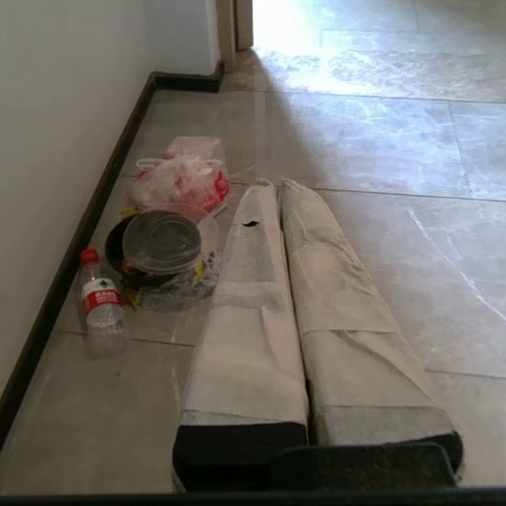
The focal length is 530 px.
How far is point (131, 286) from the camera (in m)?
0.94
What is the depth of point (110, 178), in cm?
115.3
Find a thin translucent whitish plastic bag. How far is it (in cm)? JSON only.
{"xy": [183, 178], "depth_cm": 102.7}
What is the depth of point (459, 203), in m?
1.09
